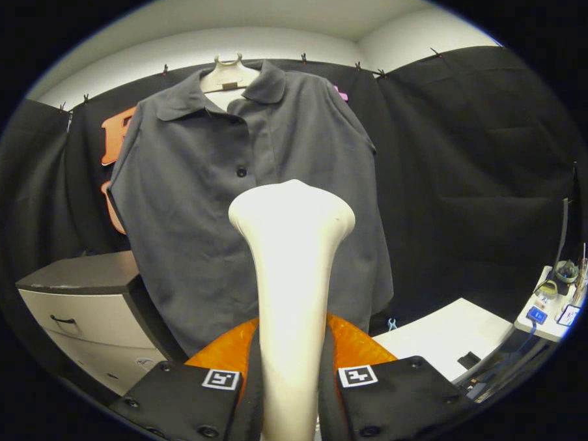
**depth from camera for pixel <339, 344>
Answer in cm.**
9.1 centimeters

**What's the range from the camera to pixel <304, 80> (cm)?**
32.8 centimeters

**Along the viewing direction, how far away is pixel <320, 327> (cm)?**
10.2 centimeters

